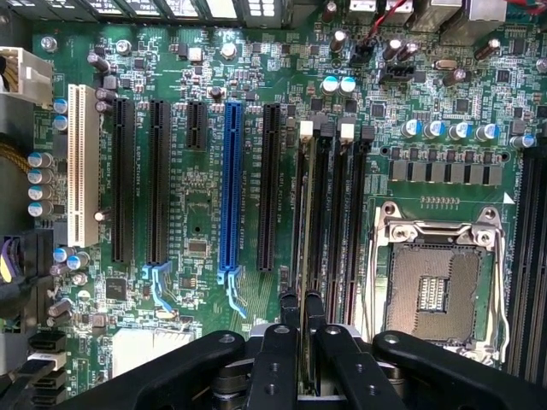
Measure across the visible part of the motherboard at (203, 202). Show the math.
Physical size ≈ 27.2 cm
Opposite edges: (29, 209), (519, 191)
Size in the image = √((519 - 29)² + (209 - 191)²) = 490 px
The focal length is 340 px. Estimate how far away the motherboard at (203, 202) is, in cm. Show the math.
Depth = focal length × physical size / size in the image = 340 × 27.2 / 490 = 18.9 cm
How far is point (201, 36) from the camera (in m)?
0.183
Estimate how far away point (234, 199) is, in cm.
18.4
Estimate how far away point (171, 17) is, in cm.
17.7
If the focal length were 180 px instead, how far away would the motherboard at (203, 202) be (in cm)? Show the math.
Depth = focal length × physical size / size in the image = 180 × 27.2 / 490 = 10.0 cm
